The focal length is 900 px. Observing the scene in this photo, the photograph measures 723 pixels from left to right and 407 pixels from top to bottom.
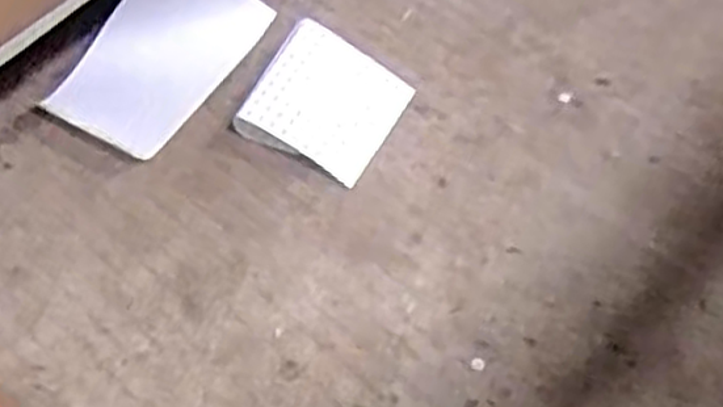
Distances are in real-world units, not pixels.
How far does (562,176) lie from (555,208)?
3.6 centimetres

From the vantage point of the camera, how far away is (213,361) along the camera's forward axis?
697 millimetres

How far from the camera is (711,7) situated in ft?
3.025

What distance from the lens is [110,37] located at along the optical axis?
0.941 meters

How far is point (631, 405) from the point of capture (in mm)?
675

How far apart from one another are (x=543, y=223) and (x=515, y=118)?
11.6cm

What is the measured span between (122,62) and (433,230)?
0.395 meters

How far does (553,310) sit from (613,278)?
59mm

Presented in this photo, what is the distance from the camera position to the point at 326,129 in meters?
0.811

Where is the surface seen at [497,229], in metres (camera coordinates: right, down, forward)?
(0.115, 0.022, 0.763)

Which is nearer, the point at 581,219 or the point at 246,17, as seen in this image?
the point at 581,219

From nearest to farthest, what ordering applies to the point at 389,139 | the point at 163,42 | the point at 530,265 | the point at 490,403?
the point at 490,403
the point at 530,265
the point at 389,139
the point at 163,42

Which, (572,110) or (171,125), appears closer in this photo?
(572,110)

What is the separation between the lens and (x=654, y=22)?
919 millimetres

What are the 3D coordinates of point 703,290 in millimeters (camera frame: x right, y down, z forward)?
(281, 72, 737)

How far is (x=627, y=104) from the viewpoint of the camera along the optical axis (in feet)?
2.784

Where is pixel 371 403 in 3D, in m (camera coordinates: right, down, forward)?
(0.008, 0.153, 0.678)

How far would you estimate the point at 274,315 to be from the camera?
2.369 feet

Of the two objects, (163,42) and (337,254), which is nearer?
(337,254)

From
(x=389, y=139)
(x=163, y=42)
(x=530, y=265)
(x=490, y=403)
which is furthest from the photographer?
(x=163, y=42)

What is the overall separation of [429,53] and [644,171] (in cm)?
23.5

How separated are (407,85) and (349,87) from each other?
5.6 cm

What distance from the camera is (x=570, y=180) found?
79.3 cm
